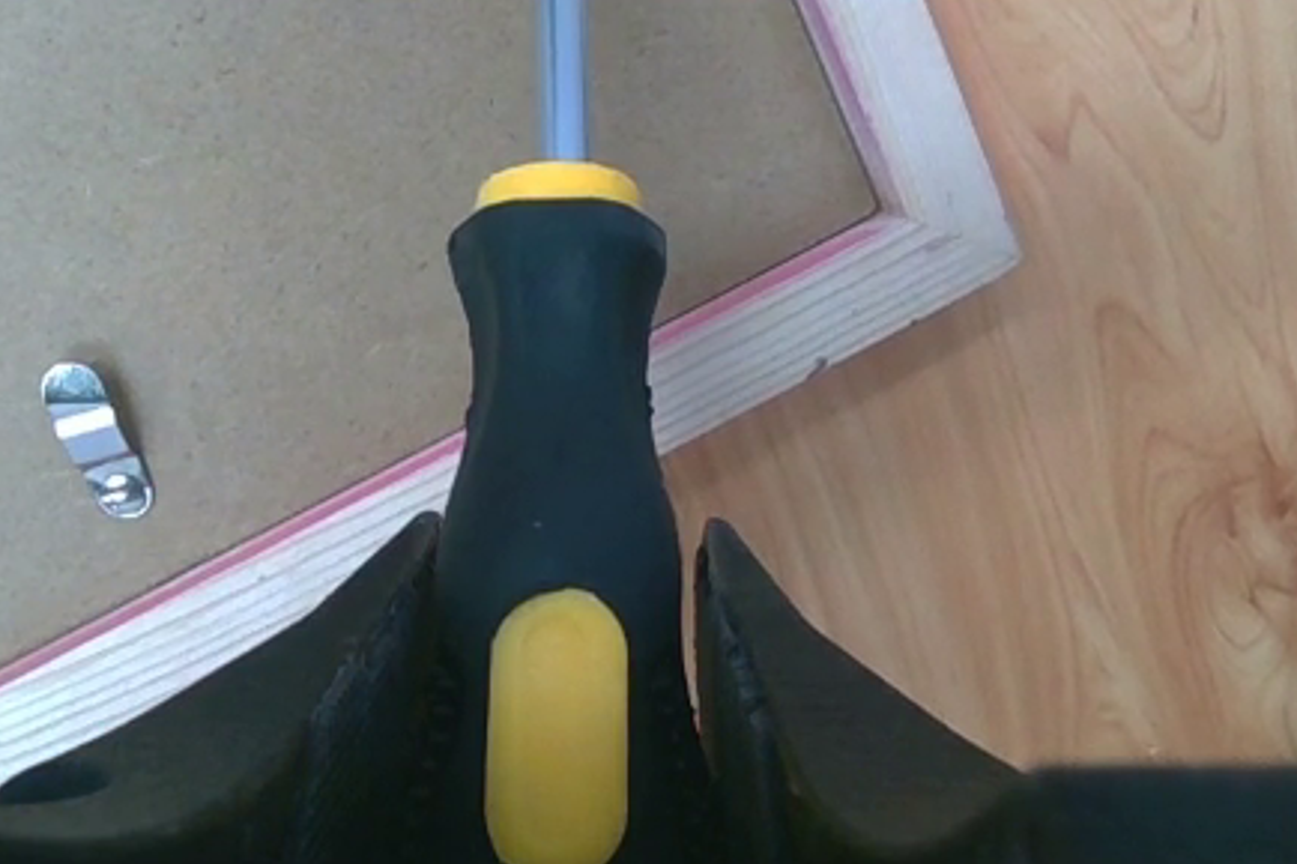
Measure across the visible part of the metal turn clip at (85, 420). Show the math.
Physical span ≈ 2.3 cm
Edge pixels: (60, 367), (132, 517)
Span in pixels = √((132 − 60)² + (517 − 367)²) = 166 px
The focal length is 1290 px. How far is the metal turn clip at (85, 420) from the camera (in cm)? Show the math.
Distance from the camera = focal length × physical span ÷ span in pixels = 1290 × 2.3 ÷ 166 = 17.9 cm
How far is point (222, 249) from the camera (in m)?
0.171
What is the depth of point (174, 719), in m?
0.088
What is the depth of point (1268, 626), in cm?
22.9
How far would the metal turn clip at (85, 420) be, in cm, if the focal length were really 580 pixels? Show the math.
Distance from the camera = focal length × physical span ÷ span in pixels = 580 × 2.3 ÷ 166 = 8.0 cm
